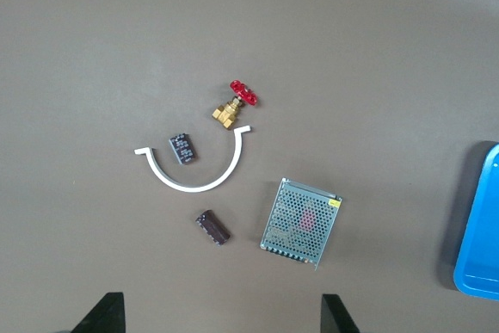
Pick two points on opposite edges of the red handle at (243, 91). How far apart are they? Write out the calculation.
Actual size: about 5.0 cm
Endpoints: (233, 81), (255, 104)
Size in the image = sqrt((255 - 233)^2 + (104 - 81)^2) = 32 px
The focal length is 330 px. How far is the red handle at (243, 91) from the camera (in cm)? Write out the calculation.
Depth = focal length * actual size / size in the image = 330 * 5.0 / 32 = 51.6 cm
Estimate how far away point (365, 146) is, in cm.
56.5
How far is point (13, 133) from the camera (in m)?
0.589
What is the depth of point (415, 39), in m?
0.537
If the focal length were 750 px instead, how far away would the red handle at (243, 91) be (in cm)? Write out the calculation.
Depth = focal length * actual size / size in the image = 750 * 5.0 / 32 = 117.2 cm
